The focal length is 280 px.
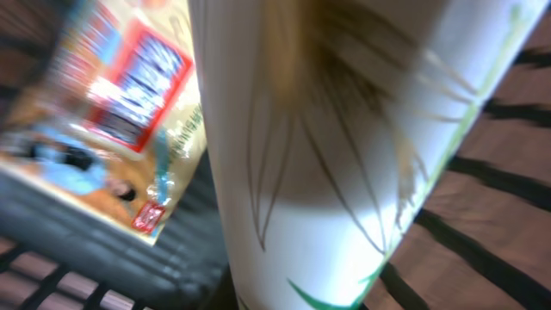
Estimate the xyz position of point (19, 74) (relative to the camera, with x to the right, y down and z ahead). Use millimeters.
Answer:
(-181, -58, 195)

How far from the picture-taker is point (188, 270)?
0.893 feet

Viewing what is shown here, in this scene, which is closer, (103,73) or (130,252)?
(103,73)

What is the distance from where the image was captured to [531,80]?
1.031ft

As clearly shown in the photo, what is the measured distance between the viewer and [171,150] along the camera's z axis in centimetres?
22.0

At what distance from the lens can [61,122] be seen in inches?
7.98

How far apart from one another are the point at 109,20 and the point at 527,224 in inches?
20.17

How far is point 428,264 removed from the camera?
1.171 ft

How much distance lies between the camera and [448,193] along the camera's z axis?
13.17 inches

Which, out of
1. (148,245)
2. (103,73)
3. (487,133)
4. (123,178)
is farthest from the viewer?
(487,133)

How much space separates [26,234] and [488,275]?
529 mm

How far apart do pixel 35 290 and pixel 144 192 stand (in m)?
0.106

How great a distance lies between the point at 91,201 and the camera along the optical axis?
0.739ft

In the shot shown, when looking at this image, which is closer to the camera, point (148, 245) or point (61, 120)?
point (61, 120)

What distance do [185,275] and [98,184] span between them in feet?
0.392

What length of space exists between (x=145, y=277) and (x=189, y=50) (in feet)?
0.704

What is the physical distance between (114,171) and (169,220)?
0.066m

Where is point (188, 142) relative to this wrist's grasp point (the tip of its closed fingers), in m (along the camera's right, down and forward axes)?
(-0.067, -0.044, 0.122)

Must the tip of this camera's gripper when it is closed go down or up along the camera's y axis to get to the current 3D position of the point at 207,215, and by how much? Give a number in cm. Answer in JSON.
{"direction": "down", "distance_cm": 2.2}

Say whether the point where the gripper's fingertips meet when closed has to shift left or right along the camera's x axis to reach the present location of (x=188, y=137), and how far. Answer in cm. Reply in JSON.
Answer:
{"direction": "left", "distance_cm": 6.7}

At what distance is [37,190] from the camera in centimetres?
23.3

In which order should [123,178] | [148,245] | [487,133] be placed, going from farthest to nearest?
[487,133], [148,245], [123,178]

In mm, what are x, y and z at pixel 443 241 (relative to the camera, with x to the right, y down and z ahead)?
(213, 108, 352)

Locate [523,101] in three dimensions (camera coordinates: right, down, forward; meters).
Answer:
(0.285, -0.063, 0.319)

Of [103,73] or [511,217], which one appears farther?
[511,217]

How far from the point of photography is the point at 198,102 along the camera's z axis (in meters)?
0.208

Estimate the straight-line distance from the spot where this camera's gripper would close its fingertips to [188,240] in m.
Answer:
0.194
